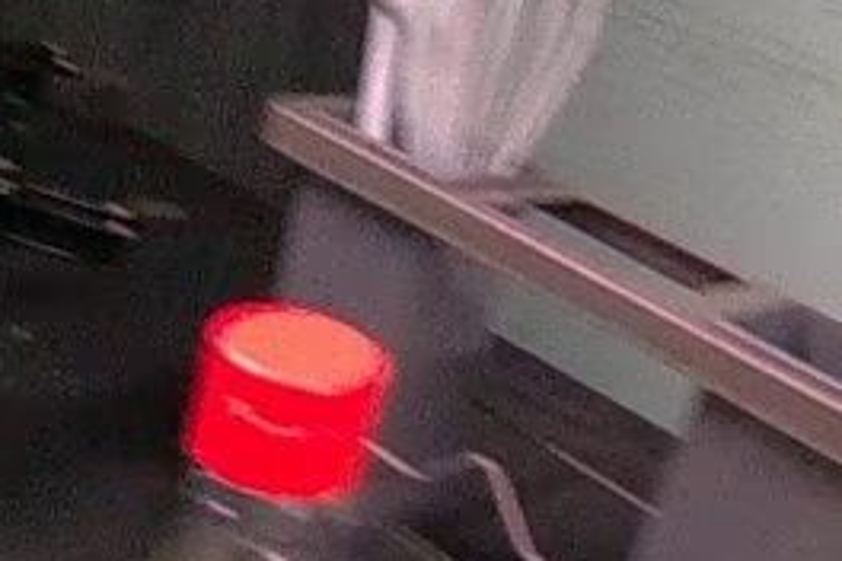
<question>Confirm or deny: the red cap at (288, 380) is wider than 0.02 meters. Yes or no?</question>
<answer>yes</answer>
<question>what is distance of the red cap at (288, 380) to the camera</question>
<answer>It's 200 millimeters away.</answer>
